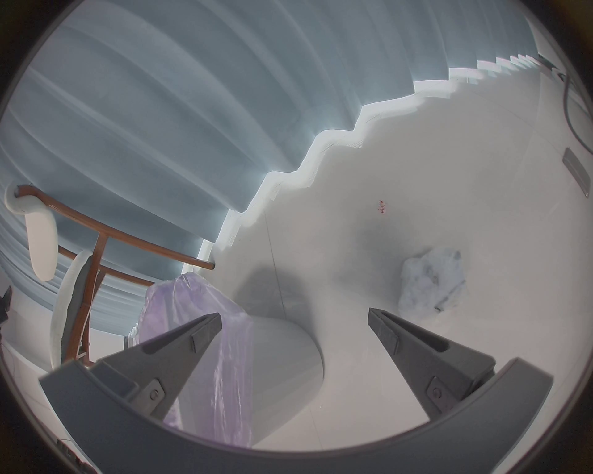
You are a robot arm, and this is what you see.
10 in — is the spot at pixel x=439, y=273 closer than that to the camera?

yes

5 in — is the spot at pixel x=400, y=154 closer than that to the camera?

no

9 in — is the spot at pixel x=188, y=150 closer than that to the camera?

no

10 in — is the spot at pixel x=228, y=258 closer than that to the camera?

no

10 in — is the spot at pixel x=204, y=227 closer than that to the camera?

no

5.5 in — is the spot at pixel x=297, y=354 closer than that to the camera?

no

